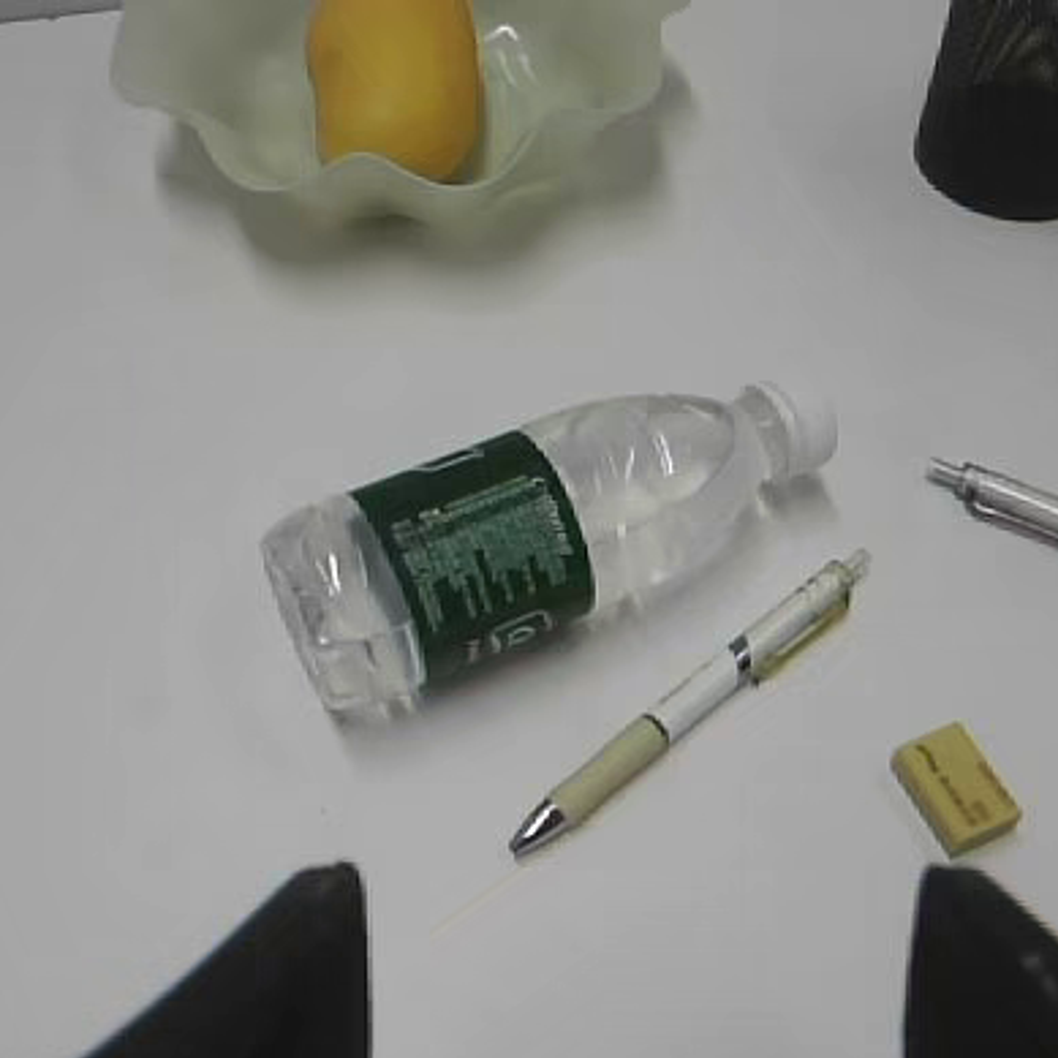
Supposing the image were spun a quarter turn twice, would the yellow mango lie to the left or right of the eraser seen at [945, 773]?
right

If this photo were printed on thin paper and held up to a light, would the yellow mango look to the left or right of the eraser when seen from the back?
right

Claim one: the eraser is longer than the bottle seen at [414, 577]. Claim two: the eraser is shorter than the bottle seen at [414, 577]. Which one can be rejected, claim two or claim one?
claim one

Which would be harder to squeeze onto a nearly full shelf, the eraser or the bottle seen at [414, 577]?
the bottle

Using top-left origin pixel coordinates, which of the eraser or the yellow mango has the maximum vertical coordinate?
the eraser

